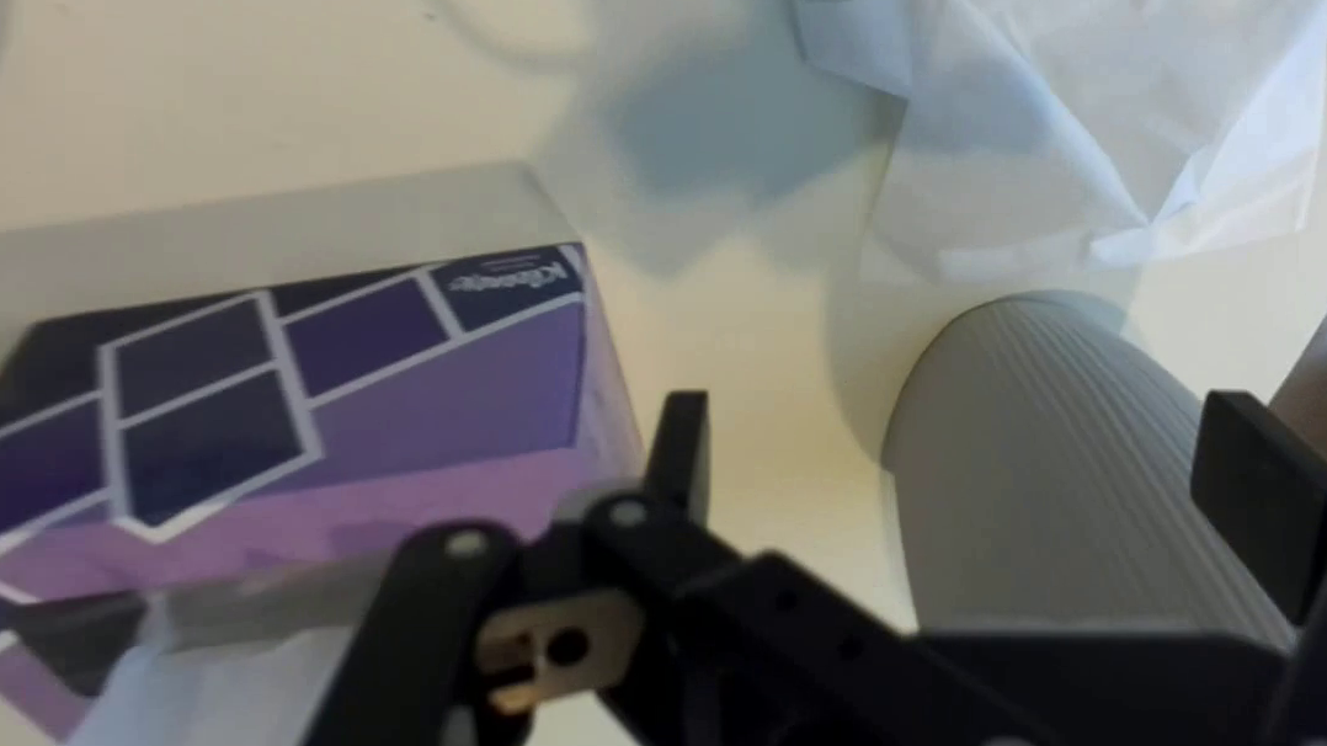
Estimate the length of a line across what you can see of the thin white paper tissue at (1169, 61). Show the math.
True span: about 17.4 cm
Edges: (906, 113), (1325, 31)
Span in pixels = sqrt((1325 - 906)^2 + (113 - 31)^2) = 427 px
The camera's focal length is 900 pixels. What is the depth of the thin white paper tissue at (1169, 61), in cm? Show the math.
Distance from the camera = focal length * true span / span in pixels = 900 * 17.4 / 427 = 36.7 cm
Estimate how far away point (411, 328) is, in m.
0.344
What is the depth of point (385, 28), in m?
0.318
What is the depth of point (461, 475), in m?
0.290
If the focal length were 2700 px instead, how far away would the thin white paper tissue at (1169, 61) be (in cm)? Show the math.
Distance from the camera = focal length * true span / span in pixels = 2700 * 17.4 / 427 = 110.0 cm
